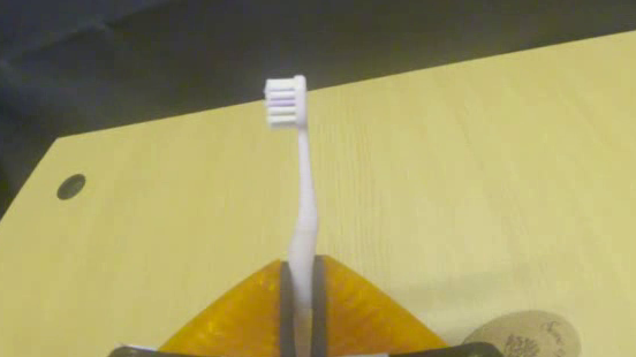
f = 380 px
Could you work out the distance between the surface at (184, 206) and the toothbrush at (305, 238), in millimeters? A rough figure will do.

277

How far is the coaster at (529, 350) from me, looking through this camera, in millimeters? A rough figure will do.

206

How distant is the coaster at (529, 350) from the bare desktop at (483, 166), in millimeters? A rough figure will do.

204

